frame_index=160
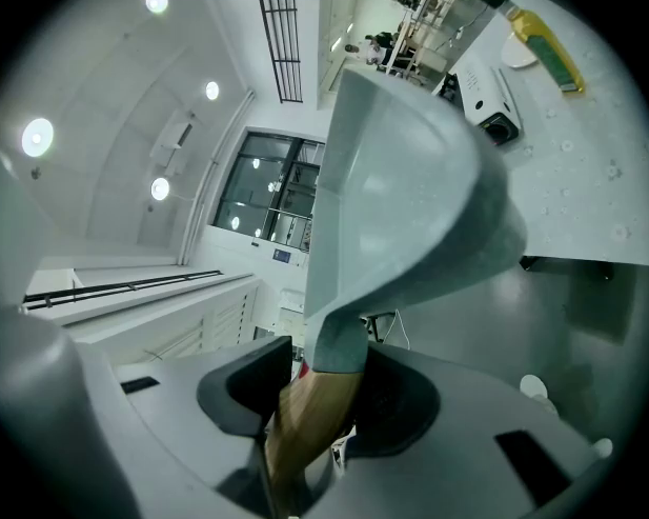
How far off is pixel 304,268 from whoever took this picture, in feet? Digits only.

13.0

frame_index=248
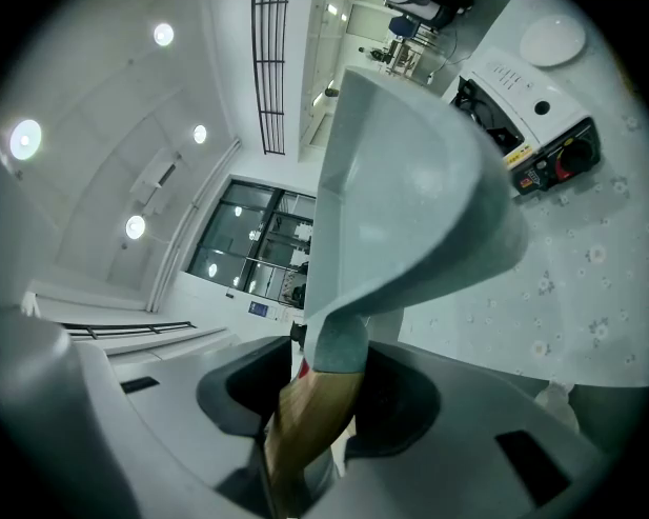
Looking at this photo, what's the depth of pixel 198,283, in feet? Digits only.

10.5

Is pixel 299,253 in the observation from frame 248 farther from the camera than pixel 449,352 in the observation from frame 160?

Yes

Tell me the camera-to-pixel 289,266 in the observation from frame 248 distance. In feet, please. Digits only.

13.1

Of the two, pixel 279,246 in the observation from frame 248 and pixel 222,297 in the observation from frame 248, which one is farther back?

pixel 279,246 in the observation from frame 248

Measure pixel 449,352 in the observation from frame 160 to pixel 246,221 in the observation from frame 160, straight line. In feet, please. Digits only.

15.1

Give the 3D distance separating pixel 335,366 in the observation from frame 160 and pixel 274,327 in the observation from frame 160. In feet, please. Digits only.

14.3

